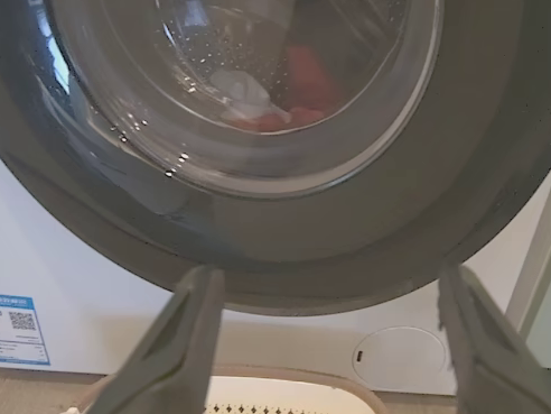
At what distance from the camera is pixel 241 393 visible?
56.0 centimetres

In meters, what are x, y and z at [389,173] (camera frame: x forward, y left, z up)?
(0.477, -0.100, 0.030)

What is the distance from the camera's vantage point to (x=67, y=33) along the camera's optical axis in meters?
0.48

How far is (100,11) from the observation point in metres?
0.48

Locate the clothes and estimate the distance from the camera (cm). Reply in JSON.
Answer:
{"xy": [309, 86], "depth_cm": 49.0}

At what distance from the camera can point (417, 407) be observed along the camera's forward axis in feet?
2.27

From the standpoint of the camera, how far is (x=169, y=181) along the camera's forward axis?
524mm

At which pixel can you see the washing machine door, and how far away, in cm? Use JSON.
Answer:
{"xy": [243, 8], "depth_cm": 47.2}

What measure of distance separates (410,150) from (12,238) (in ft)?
1.35

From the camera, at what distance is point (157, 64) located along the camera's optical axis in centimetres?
50.7

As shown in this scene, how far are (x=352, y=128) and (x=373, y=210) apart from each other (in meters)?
0.08

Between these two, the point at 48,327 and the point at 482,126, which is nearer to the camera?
the point at 482,126

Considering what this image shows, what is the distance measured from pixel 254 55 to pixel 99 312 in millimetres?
344

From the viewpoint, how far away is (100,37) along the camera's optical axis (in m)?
0.49

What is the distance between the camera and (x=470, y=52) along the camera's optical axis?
42.1 centimetres

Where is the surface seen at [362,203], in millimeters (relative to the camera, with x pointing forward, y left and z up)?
(494, -79, 4)

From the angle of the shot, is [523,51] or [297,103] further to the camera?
[297,103]

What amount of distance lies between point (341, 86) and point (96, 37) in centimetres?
21.2

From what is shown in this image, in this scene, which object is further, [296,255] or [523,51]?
[296,255]
